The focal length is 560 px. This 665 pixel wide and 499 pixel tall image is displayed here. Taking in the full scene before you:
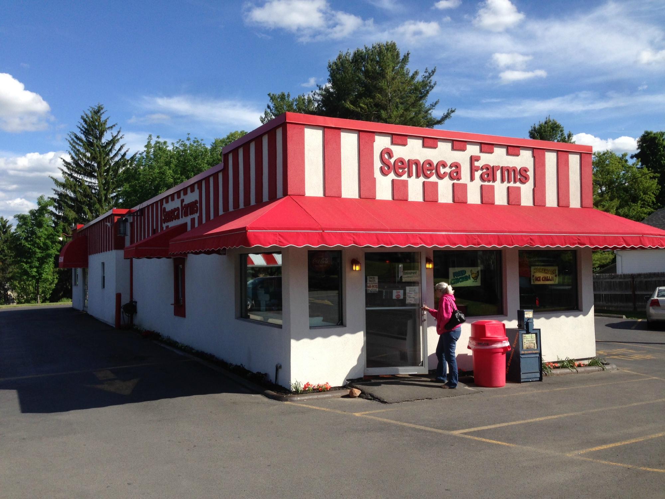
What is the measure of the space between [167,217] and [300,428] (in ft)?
36.7

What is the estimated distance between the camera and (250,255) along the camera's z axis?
35.4ft

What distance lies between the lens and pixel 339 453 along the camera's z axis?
20.0 feet

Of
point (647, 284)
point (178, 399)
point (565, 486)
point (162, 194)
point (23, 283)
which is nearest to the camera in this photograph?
point (565, 486)

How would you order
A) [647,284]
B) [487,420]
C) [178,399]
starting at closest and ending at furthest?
[487,420] → [178,399] → [647,284]

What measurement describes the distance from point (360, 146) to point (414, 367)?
162 inches

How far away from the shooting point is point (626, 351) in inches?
548

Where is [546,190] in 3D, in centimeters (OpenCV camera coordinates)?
(461, -127, 1195)

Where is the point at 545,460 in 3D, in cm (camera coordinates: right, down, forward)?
(221, 220, 578)

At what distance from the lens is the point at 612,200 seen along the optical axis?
4338 centimetres

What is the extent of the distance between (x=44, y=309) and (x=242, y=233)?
31.9 meters

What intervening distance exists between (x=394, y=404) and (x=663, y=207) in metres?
48.8

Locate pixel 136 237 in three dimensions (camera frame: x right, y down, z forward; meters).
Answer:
(-7.19, -0.46, 20.41)

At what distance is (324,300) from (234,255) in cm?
278

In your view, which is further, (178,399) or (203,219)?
(203,219)

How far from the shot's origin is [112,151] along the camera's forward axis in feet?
175

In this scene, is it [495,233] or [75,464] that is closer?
[75,464]

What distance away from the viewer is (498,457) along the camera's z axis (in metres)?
5.88

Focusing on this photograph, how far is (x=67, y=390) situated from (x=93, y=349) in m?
5.53

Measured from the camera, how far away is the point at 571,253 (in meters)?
11.9

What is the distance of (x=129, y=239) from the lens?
21328 millimetres

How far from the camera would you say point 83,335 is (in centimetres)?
1853

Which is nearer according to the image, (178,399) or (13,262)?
(178,399)
